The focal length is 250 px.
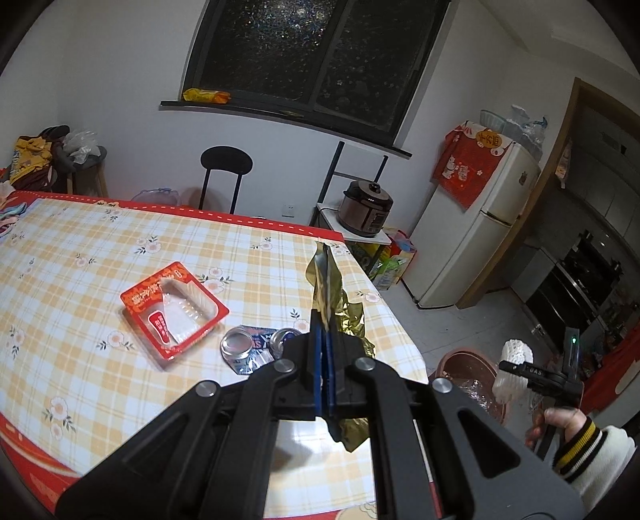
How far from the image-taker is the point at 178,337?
1.035 ft

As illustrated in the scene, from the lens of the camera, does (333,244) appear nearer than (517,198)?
Yes

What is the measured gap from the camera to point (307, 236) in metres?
0.651

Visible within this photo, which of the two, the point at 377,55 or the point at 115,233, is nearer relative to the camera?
the point at 115,233

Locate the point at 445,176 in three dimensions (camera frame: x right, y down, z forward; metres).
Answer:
(0.884, -0.564, 1.519)

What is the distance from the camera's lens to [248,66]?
3.308 feet

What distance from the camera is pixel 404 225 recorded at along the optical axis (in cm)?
197.2

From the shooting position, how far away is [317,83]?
3.914 feet

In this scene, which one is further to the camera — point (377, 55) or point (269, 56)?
point (377, 55)

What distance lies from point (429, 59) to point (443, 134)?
0.583 m

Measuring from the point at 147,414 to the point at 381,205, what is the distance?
4.239ft

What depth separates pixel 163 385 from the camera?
0.824 feet

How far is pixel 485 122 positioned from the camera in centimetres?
120.8

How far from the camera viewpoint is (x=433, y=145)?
1.533 m

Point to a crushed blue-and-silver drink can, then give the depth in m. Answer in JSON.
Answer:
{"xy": [250, 347], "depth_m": 0.333}

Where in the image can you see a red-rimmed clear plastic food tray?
(173, 309)

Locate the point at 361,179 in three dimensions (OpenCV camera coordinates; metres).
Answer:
(0.277, -0.518, 1.581)

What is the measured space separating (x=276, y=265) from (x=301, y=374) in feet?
1.500

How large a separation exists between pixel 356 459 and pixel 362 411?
0.979 feet
